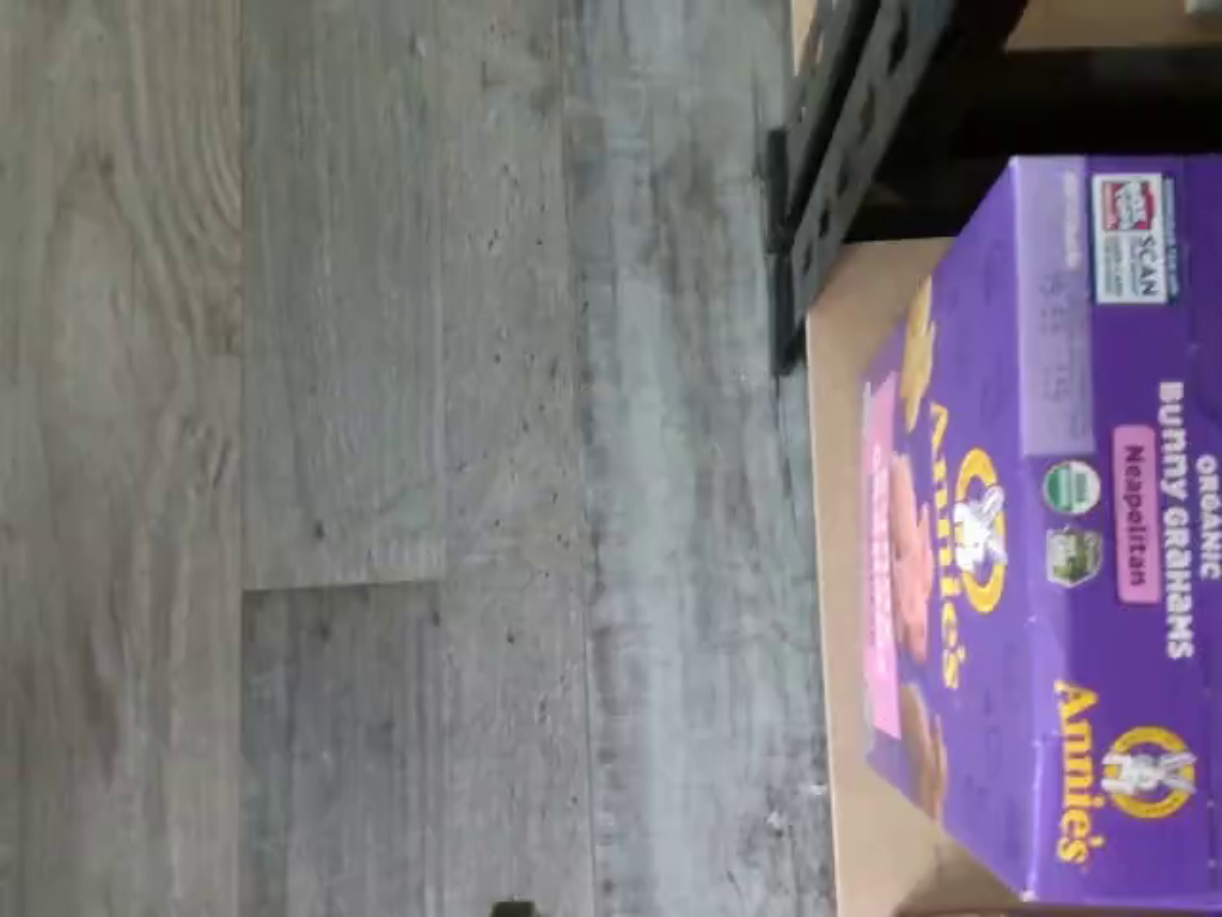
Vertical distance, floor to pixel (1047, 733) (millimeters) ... 271
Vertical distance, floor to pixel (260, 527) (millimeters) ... 0
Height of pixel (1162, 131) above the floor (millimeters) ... 120
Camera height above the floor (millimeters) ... 482
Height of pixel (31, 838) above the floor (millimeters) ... 0
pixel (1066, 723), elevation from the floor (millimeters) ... 273
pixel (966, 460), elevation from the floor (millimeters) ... 236
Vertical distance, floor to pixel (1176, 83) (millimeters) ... 133
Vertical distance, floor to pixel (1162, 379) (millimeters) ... 275
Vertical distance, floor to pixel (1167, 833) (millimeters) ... 273
